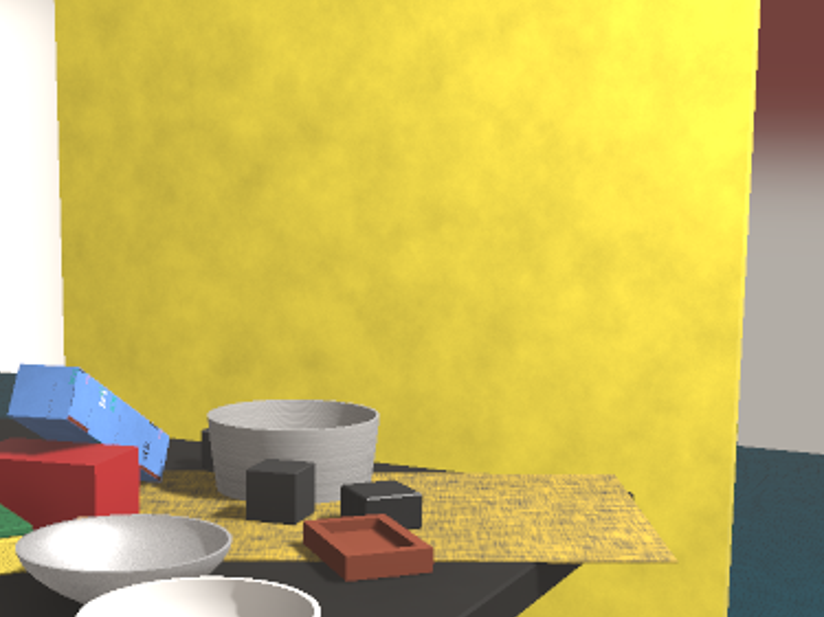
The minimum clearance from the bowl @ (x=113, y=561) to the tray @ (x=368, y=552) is 7 centimetres.
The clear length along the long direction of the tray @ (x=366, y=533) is 7 centimetres.
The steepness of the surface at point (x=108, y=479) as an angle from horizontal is 90°.
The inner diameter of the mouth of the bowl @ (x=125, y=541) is 12 centimetres.
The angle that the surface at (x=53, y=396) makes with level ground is 62°.
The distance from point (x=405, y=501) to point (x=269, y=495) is 10 centimetres.
